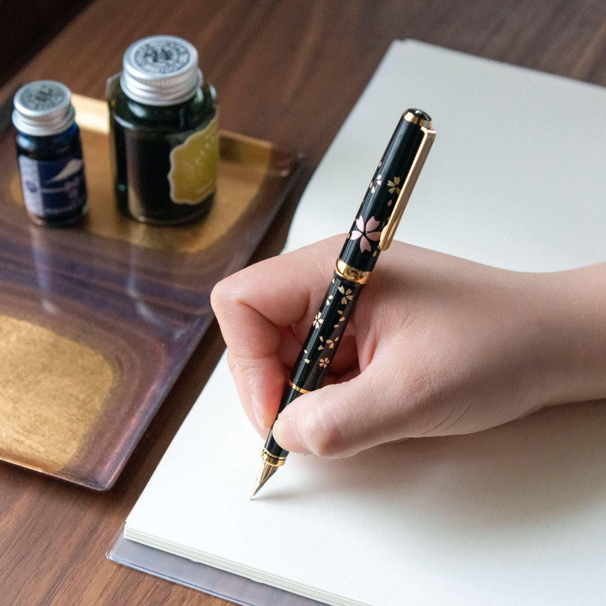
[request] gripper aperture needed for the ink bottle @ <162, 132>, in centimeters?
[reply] Close to 4.0 centimeters.
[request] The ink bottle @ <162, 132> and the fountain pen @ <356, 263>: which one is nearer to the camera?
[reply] The fountain pen is closer.
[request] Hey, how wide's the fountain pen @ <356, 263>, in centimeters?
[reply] Somewhere near 1.1 centimeters.
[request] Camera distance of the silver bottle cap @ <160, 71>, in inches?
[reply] Its depth is about 16.4 inches.
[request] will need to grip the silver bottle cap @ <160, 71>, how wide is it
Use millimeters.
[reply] I'd put it at 29 millimeters.
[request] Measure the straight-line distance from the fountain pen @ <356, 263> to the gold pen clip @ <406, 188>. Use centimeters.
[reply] Straight line: 2.8 centimeters.
